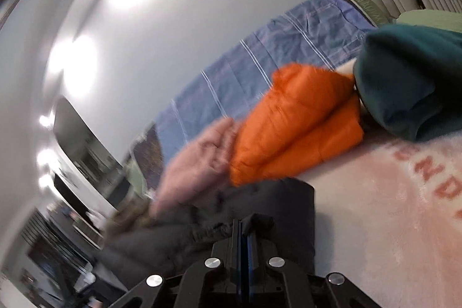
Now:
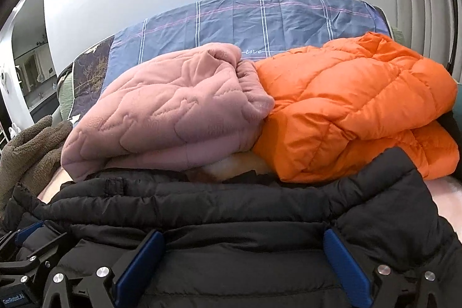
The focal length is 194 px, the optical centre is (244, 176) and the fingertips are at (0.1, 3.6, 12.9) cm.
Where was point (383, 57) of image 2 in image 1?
[282, 87]
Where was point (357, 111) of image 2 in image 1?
[251, 152]
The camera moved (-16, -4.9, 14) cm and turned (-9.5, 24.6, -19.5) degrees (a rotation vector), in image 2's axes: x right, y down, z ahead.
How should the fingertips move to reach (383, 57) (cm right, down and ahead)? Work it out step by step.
In image 1: (282, 87)
Lens distortion: too large to triangulate
Depth by eye ≈ 13.6 cm
Right of the camera ≈ 14.9 cm
Down from the camera ≈ -12.7 cm
Offset = (right, down, depth) - fingertips = (14.9, -12.7, 13.6) - (0.1, 3.6, 12.9) = (14.8, -16.3, 0.7) cm
Between the fingers? no
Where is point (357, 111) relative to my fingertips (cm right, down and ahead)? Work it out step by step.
In image 1: (251, 152)
Lens distortion: too large to triangulate
Depth by eye ≈ 11.0 cm
Right of the camera ≈ 7.7 cm
Down from the camera ≈ -4.4 cm
Offset = (right, down, depth) - fingertips = (7.7, -4.4, 11.0) - (0.1, 3.6, 12.9) = (7.6, -8.0, -1.9) cm
Between the fingers? no
